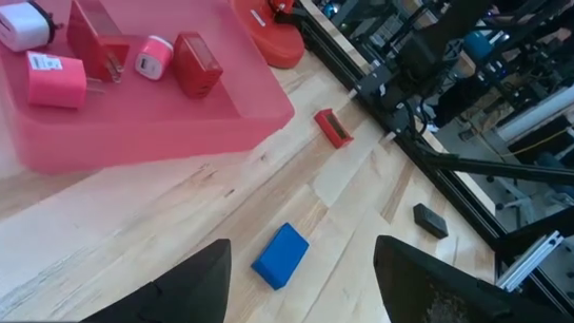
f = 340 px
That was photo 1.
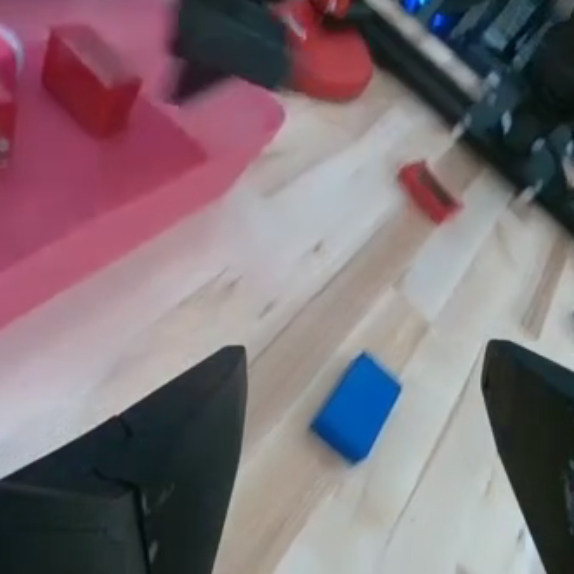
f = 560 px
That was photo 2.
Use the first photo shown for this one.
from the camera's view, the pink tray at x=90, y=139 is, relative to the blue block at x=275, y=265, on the left.
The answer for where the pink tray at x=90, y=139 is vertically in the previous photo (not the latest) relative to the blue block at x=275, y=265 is up.
